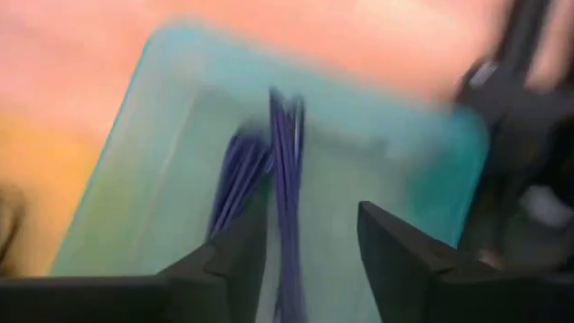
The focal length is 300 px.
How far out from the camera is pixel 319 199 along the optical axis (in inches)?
8.67

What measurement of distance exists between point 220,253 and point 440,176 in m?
0.202

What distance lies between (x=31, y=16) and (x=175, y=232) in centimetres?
20.1

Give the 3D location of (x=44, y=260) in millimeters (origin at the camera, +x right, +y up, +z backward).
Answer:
(-173, -70, -208)

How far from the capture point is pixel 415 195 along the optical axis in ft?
0.724

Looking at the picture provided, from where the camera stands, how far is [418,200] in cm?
22.0

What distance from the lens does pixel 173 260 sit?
21.1 cm

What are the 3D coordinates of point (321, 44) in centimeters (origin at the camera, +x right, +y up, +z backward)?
(2.7, 9.1, -23.2)

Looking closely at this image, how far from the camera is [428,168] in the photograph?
0.730ft

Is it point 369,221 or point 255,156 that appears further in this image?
point 255,156

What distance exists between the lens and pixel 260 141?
20.5 cm

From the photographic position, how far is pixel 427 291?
2.52 inches

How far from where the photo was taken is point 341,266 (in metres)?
0.214

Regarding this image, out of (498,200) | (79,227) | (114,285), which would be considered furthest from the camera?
(79,227)

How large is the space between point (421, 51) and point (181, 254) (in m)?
0.239

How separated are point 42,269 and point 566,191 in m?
0.324

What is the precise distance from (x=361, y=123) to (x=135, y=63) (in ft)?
0.586

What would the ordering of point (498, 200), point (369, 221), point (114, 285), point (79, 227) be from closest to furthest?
1. point (114, 285)
2. point (369, 221)
3. point (498, 200)
4. point (79, 227)

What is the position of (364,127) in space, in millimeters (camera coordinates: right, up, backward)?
(59, 26, -226)

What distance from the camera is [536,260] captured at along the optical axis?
0.626ft

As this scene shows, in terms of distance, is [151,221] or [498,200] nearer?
[498,200]

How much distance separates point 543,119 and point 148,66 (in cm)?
25.6

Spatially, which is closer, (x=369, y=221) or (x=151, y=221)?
(x=369, y=221)
